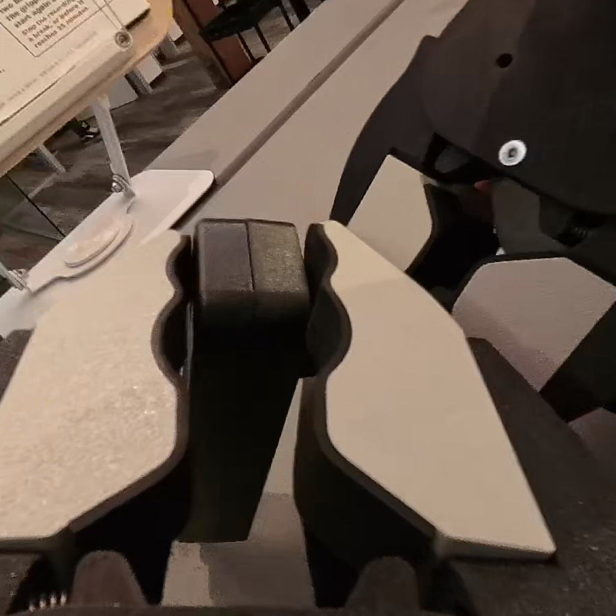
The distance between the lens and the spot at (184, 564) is 22.8 cm.
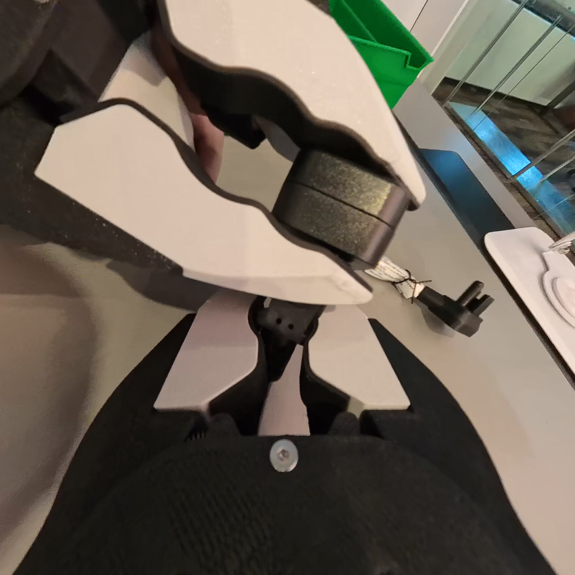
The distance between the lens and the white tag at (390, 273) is 22.8 cm.
